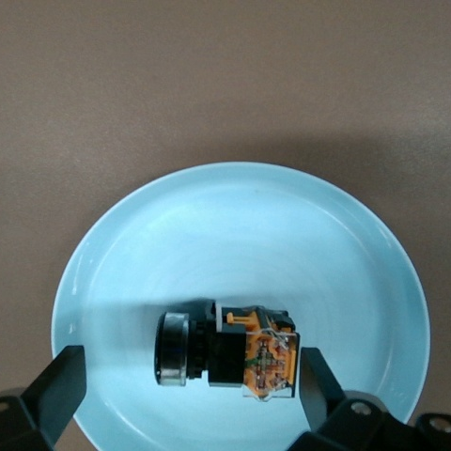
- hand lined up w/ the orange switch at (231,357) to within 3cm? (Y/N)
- Y
